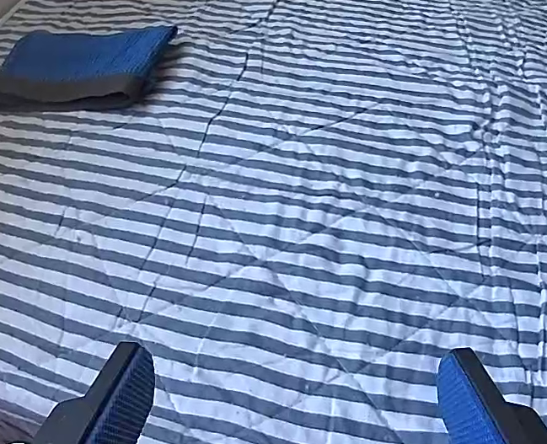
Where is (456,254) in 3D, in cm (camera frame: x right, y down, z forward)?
(13.7, 2.4, 37.4)

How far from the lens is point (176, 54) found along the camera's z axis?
57.6cm

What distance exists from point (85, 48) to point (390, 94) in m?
0.35

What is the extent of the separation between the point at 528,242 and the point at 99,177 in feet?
1.21

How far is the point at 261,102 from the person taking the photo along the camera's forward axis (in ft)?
1.68

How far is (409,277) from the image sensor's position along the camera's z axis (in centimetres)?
36.3

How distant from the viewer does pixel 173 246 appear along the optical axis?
385mm

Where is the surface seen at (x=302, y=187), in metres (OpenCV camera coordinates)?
(0.024, -0.028, 0.428)

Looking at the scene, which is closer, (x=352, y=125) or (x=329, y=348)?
(x=329, y=348)

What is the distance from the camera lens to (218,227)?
39.8 cm

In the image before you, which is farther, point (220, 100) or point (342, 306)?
point (220, 100)

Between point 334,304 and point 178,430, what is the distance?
0.14 meters

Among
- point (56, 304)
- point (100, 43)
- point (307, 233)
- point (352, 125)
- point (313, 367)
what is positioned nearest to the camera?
point (313, 367)

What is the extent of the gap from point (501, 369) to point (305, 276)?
15.0 cm

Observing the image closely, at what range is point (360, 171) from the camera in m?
0.44

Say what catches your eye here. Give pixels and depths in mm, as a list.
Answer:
- folded blue garment [81, 66]: 527 mm
- bed [293, 178]: 437 mm

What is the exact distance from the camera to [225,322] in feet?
1.12

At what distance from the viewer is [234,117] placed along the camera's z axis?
49.1cm
